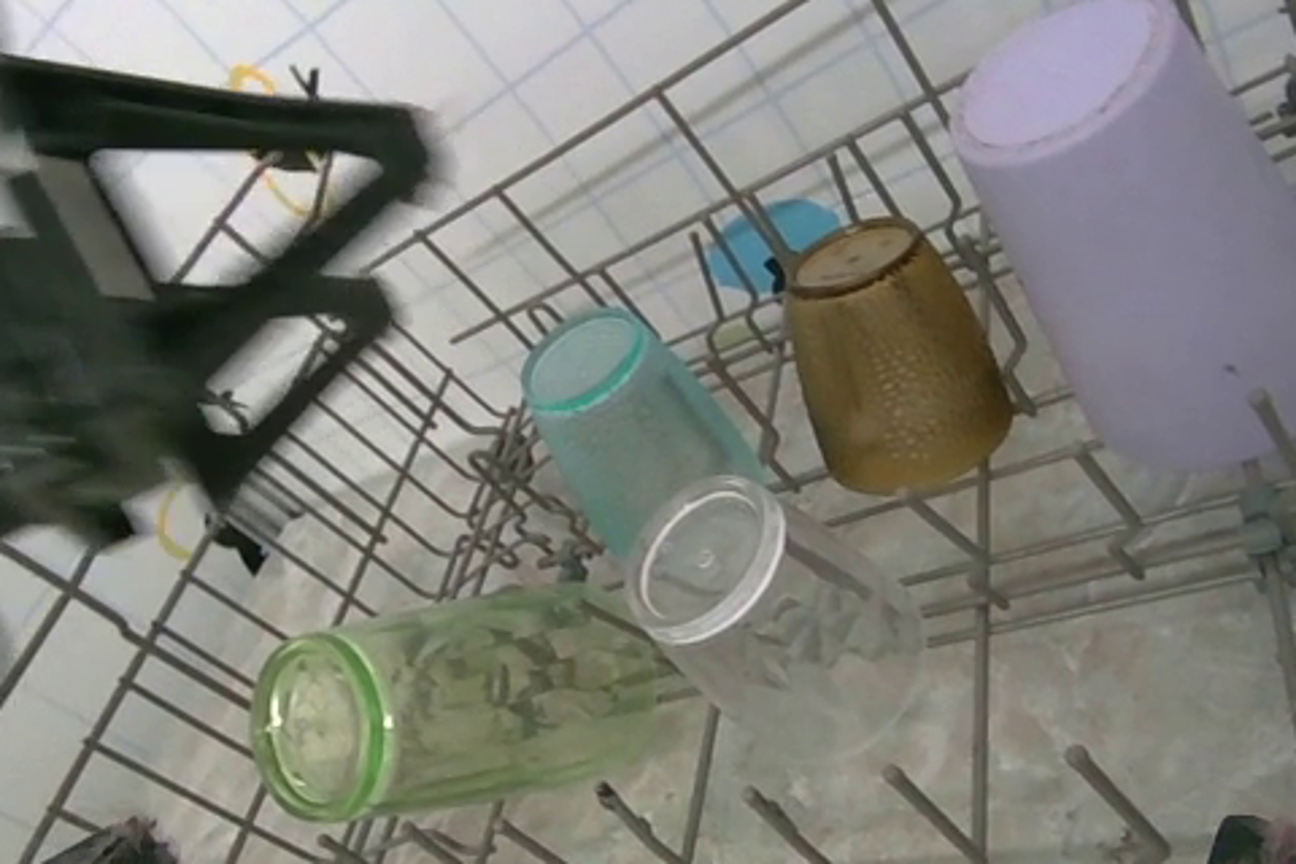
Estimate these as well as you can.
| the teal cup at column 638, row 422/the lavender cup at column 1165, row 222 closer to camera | lavender cup |
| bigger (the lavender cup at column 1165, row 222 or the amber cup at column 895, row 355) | lavender cup |
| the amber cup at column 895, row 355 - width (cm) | 6.5 |
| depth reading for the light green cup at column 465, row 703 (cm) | 35.7 |
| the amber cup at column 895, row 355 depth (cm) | 35.3 |
